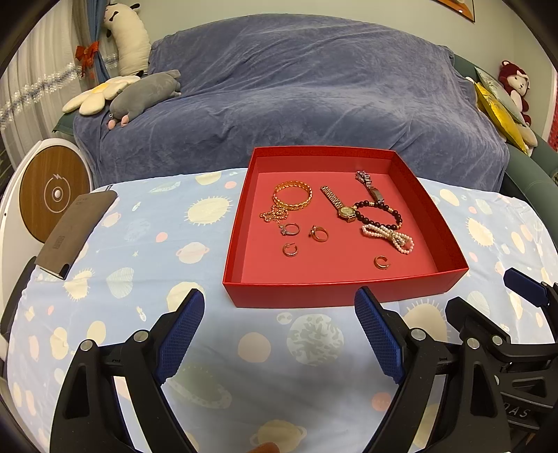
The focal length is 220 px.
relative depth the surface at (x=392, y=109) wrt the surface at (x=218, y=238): 407 mm
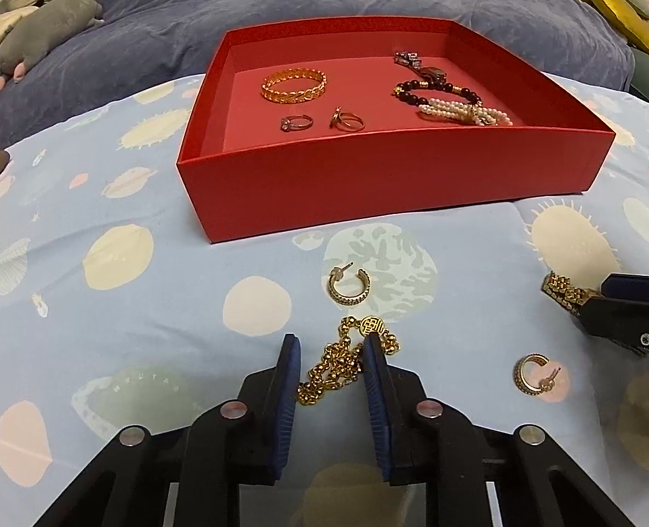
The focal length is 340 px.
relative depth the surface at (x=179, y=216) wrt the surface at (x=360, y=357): 51 mm
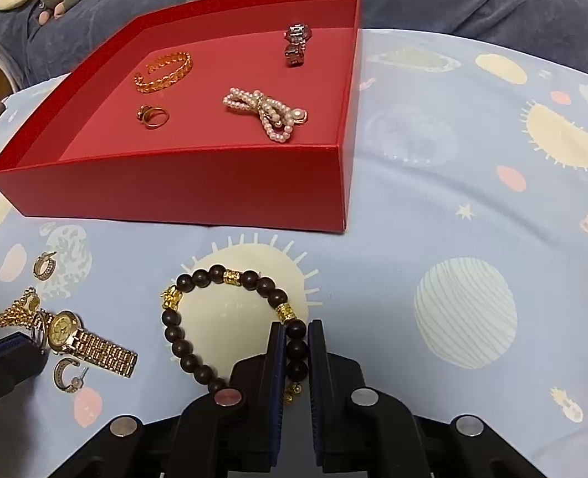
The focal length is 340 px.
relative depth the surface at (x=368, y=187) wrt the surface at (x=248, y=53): -105 mm
